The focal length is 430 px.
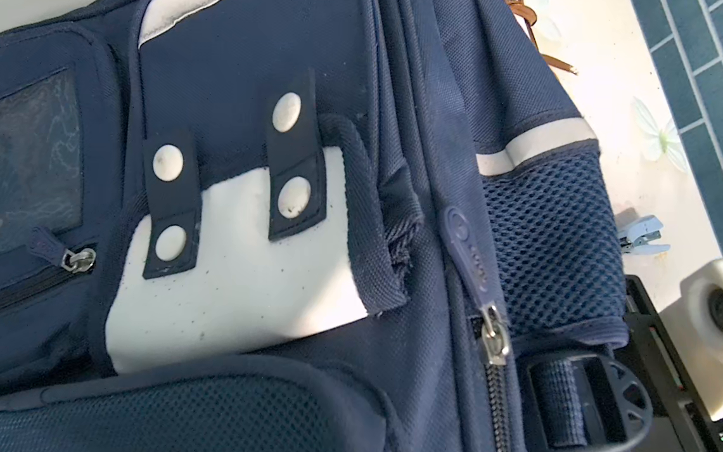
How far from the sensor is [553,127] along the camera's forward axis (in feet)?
0.590

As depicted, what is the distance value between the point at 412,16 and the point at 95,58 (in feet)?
0.578

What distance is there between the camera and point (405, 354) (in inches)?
4.74

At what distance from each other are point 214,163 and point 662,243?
0.561 meters

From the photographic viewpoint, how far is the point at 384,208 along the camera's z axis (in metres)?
0.140

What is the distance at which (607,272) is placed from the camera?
16.1cm

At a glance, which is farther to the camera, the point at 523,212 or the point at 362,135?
the point at 523,212

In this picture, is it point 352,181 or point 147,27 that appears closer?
point 352,181

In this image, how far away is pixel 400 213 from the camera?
13.8 centimetres

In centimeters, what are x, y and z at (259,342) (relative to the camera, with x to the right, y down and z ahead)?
(-3.2, 3.4, 13.0)

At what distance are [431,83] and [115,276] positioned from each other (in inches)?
5.49

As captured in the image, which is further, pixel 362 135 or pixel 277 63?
pixel 277 63

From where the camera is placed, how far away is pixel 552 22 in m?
0.552

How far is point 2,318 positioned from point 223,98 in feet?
0.470

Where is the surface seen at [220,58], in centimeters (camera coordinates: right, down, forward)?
(-6.3, -6.9, 19.4)

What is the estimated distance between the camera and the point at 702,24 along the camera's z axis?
625 millimetres

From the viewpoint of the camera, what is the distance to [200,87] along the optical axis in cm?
19.4

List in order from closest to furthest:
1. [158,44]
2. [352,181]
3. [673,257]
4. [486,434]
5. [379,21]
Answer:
[486,434], [352,181], [379,21], [158,44], [673,257]

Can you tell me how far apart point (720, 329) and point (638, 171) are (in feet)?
1.503

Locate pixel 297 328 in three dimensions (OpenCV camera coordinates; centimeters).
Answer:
(-1.9, 2.9, 12.7)

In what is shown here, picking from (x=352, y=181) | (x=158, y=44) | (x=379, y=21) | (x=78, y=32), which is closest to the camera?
(x=352, y=181)

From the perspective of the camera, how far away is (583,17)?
0.578 meters

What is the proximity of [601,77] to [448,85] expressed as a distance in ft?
1.612
